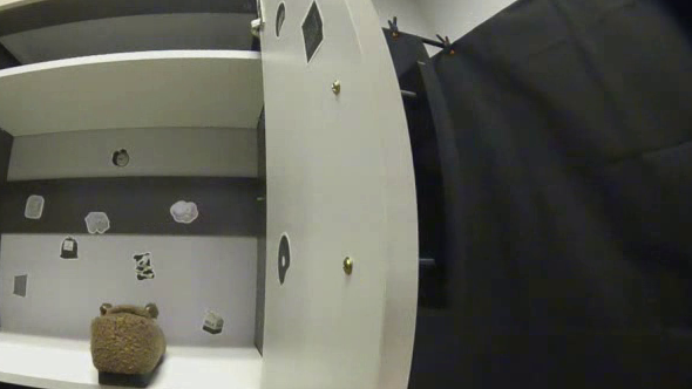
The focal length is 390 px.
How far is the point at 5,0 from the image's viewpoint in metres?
0.354

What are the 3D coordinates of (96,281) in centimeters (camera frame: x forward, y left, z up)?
(53.7, 43.4, -17.0)

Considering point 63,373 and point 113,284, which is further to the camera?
point 113,284

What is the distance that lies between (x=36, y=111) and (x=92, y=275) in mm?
364

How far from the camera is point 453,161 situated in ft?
3.561

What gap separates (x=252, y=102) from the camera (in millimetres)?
604

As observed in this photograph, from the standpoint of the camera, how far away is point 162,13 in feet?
1.786

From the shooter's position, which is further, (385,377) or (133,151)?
(133,151)

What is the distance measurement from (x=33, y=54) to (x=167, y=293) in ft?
2.073

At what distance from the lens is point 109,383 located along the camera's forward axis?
28.3 centimetres

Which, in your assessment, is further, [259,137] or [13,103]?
[259,137]

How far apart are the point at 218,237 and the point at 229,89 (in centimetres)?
29.5

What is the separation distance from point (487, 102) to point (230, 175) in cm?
81.0

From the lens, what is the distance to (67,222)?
54.3cm

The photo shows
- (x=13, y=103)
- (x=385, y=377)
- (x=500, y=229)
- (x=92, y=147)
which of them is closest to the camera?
(x=385, y=377)

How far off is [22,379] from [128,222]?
15.37 inches

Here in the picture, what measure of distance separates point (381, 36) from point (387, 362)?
15.6cm

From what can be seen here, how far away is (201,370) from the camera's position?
0.393 metres

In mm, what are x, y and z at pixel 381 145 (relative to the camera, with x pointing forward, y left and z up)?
(145, -15, 21)

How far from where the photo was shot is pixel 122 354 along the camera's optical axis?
0.286 m

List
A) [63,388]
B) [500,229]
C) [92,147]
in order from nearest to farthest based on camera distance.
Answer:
[63,388], [92,147], [500,229]

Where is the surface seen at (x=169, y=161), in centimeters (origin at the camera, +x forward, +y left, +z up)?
(64.0, 31.9, 7.8)

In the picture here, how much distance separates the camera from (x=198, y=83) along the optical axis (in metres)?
0.522
